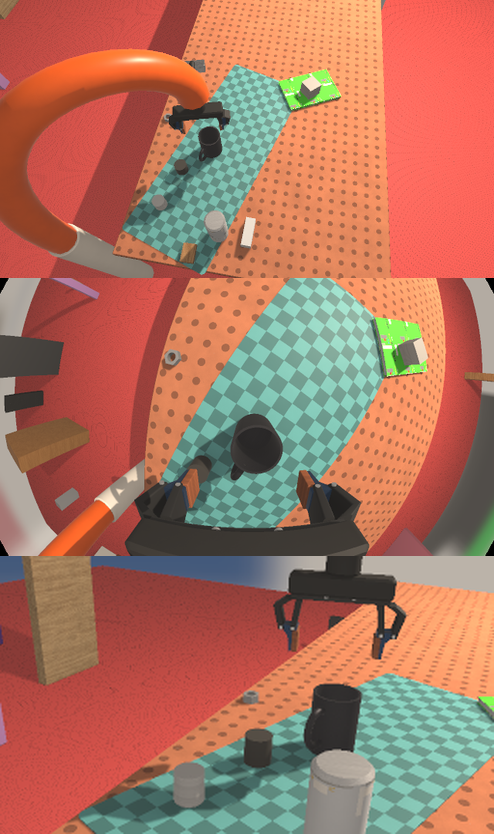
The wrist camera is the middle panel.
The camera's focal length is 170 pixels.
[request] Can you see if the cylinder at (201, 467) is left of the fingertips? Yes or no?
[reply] yes
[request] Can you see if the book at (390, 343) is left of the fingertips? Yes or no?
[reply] no
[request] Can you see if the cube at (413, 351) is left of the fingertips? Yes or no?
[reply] no
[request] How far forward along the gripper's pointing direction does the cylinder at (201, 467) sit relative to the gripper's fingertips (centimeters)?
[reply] 10.5cm
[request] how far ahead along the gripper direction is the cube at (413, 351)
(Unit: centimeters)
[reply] 10.1cm
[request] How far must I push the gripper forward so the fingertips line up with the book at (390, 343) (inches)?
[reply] 5.5in
